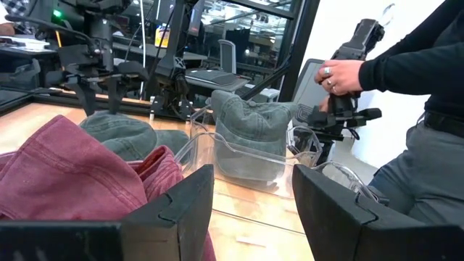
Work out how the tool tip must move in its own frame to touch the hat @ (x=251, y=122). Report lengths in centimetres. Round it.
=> right 2, then down 8, then forward 34
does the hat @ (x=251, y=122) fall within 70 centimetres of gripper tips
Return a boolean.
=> True
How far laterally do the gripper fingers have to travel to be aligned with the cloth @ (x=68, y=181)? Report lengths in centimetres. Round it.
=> left 16
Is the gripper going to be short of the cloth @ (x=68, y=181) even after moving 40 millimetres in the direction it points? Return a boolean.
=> True
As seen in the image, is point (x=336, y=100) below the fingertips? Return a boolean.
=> False
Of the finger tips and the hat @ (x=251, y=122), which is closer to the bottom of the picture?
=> The finger tips
